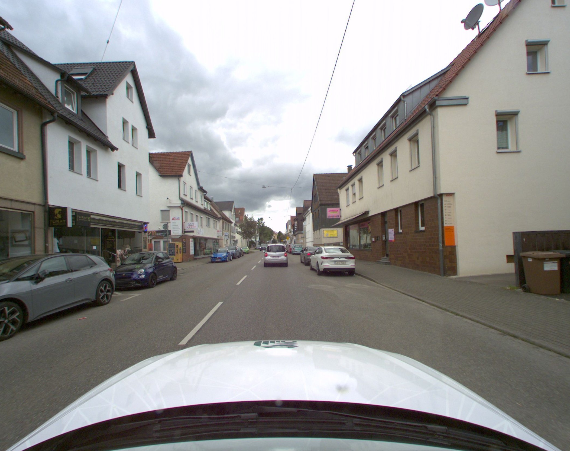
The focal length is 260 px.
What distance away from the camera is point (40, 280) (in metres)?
5.29

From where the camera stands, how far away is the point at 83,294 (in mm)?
6389

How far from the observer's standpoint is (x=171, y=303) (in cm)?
706

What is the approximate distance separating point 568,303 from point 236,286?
28.5 ft

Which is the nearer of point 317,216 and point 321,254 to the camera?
point 321,254

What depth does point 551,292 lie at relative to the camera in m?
6.83

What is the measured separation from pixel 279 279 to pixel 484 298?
22.5 ft

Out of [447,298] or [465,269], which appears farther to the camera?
[465,269]

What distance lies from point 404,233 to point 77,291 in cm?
1357

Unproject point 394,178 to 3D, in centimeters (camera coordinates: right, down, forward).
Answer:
(578, -243, 1453)

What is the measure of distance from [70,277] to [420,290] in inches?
381

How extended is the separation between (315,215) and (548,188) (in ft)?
106

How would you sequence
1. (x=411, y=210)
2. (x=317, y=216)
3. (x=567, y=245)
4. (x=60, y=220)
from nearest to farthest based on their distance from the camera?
1. (x=567, y=245)
2. (x=60, y=220)
3. (x=411, y=210)
4. (x=317, y=216)

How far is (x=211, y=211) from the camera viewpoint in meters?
40.4

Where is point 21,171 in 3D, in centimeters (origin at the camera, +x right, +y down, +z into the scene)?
(-970, -197, 930)

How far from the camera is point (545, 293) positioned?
270 inches

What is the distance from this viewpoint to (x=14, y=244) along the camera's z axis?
9.56 m

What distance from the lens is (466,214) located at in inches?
412

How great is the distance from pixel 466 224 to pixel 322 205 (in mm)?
27620

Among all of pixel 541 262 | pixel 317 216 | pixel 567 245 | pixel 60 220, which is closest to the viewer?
pixel 541 262

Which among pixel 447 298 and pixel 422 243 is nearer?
pixel 447 298

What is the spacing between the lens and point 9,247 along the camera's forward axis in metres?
9.94

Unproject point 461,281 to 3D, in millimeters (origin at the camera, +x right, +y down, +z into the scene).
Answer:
(5939, 1880, 9095)
